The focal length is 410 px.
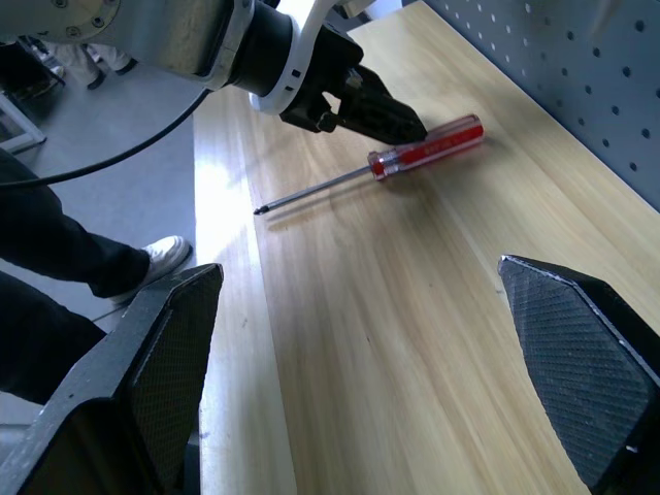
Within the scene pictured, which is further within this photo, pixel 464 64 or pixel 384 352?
pixel 464 64

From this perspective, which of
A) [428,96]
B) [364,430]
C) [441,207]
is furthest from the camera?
[428,96]

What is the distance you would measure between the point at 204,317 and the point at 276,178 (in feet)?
0.874

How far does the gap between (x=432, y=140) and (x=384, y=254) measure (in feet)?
0.322

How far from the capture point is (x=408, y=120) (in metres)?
0.288

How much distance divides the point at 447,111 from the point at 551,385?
0.278 meters

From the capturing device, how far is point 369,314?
0.242 meters

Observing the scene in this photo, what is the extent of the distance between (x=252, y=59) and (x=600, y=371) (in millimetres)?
223

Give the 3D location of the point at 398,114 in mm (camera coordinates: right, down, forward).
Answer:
(53, -91, 283)

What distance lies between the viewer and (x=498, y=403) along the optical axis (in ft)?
0.631

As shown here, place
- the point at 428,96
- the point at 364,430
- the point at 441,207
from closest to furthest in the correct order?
the point at 364,430
the point at 441,207
the point at 428,96

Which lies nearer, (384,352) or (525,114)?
(384,352)

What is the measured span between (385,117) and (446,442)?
0.202m

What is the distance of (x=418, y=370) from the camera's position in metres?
0.214

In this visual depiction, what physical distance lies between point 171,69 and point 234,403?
7.52 inches

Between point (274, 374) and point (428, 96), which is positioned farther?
point (428, 96)

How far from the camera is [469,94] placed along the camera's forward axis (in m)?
0.322

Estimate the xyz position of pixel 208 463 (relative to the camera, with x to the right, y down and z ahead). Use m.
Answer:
(-0.063, 0.122, 0.225)

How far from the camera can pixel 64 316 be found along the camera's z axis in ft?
2.733

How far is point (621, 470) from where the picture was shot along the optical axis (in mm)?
64

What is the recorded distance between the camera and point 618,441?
2.47 inches

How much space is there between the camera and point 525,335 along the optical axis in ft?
0.299

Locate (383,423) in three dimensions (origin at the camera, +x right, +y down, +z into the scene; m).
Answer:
(0.031, 0.090, 0.205)
